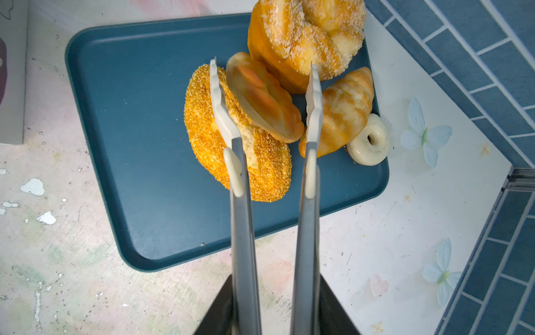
For alignment with the small roll, what lateral step should the arm take?
left by 0.007 metres
Up-down offset from the TCP line to the tray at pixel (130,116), per the wrist camera?
(A) up by 0.045 metres (B) down by 0.045 metres
A
Sideways distance, fingertips to the sesame loaf?
left by 0.010 metres
left/right distance from the fingertips to the tray
(A) right by 0.167 metres (B) left by 0.167 metres
B
Up or down in the image to point at the small roll?
(A) down (B) up
B
Would the gripper still be short of the sesame loaf after advancing 0.07 metres in the direction it points?
(A) Yes (B) No
A
